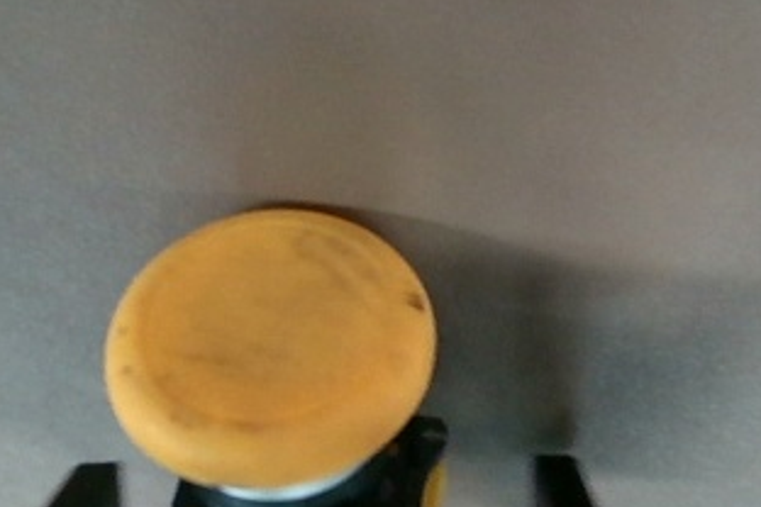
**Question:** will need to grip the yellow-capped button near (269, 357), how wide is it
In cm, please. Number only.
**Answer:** 3.8

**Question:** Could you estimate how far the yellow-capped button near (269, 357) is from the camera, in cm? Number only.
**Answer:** 10.8

